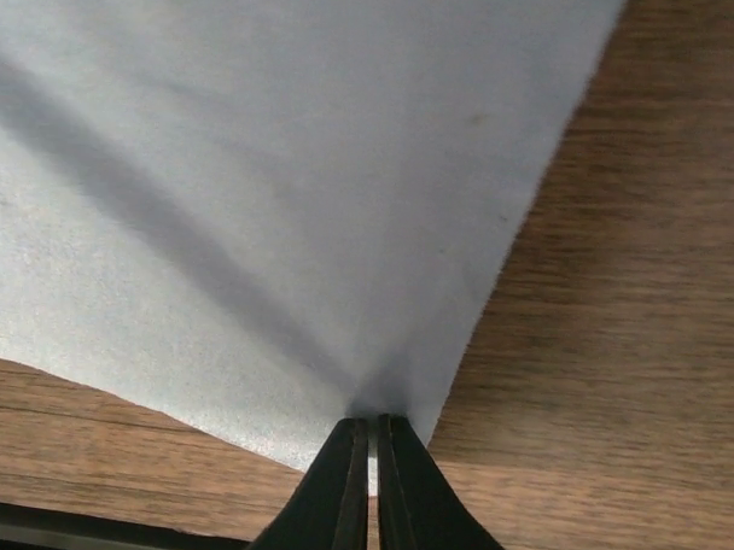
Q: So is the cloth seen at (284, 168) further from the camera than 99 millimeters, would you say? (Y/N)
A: N
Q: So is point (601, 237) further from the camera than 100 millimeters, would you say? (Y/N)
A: N
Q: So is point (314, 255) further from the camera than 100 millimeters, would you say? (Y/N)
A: N
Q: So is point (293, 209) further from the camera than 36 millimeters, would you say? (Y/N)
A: Y
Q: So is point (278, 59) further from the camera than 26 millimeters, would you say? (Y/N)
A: Y
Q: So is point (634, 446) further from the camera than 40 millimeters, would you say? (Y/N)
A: Y
